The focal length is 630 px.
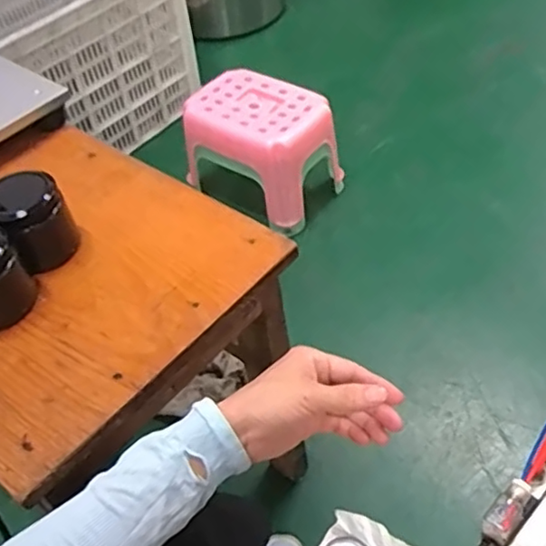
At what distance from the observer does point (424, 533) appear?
0.821 m

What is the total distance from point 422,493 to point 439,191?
635 mm

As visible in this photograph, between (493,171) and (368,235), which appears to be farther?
(493,171)

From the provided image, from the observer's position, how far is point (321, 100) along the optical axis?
117.3 centimetres

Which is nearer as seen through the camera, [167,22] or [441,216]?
[441,216]

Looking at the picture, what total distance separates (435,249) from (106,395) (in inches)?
32.64

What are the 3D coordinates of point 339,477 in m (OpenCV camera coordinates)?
(0.096, 0.298, 0.906)

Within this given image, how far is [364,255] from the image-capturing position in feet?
3.799

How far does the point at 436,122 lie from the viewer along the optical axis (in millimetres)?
1429

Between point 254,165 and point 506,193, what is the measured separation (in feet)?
1.681

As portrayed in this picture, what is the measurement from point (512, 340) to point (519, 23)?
1115mm

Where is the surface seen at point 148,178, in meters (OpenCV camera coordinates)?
(-0.125, -0.094, 0.633)

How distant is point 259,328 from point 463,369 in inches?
19.89

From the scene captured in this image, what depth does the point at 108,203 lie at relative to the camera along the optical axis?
619mm

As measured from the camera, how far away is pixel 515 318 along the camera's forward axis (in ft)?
3.432

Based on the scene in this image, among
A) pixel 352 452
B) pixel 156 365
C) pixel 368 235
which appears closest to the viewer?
pixel 156 365

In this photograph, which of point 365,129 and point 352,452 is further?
point 365,129

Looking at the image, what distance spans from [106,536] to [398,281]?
81.9cm

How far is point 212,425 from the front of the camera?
1.369 ft

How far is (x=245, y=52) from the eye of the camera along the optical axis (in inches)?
66.55

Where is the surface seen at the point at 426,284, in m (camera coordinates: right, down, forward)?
(0.274, 0.021, 1.111)

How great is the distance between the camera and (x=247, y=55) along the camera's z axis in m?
1.679

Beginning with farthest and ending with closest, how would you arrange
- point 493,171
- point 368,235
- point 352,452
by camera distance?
point 493,171, point 368,235, point 352,452
